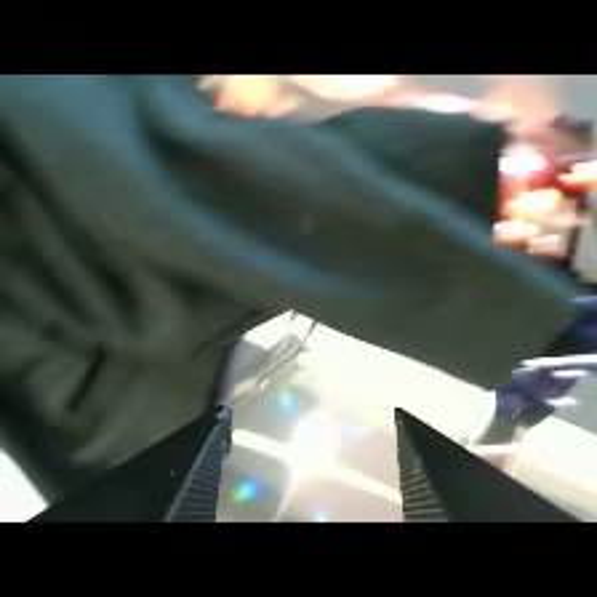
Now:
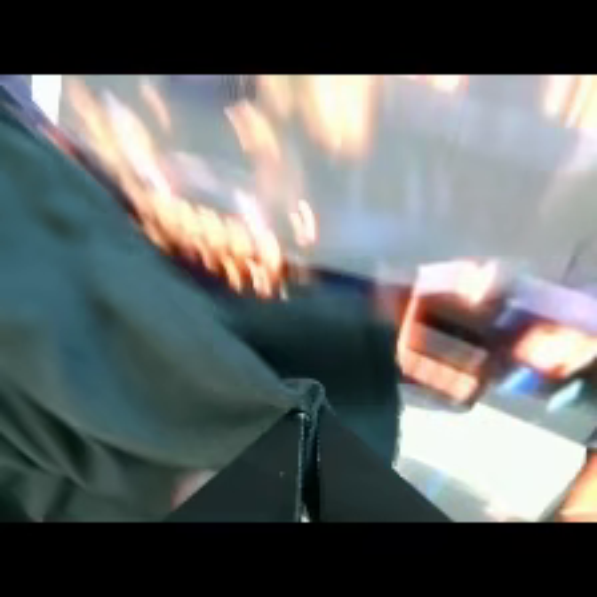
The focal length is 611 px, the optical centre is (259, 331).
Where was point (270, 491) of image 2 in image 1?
on the gripper
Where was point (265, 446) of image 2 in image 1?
on the gripper
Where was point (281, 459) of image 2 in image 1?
on the gripper
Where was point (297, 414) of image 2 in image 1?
on the gripper
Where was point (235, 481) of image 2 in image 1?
on the gripper
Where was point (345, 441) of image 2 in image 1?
on the gripper
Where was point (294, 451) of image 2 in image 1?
on the gripper
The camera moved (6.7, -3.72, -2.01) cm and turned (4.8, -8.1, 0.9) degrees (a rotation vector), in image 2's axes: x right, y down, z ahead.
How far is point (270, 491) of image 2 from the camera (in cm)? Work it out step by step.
Same point in image 1: it moves with the camera, so can't triangulate
Depth ≈ 11.4 cm
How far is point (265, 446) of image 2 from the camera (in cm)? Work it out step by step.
Same point in image 1: it moves with the camera, so can't triangulate
Depth ≈ 13.6 cm
